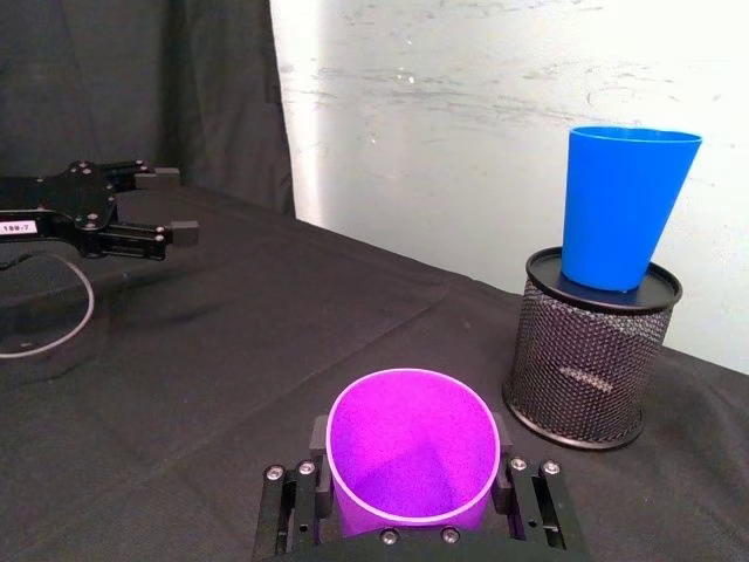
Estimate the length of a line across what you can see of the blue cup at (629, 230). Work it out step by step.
True span ≈ 9.3 cm
Edge pixels: (625, 290), (636, 129)
Apparent span = √((636 − 625)² + (290 − 129)²) = 161 px
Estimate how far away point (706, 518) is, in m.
0.232
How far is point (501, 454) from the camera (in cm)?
14.6
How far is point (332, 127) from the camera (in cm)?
96.3
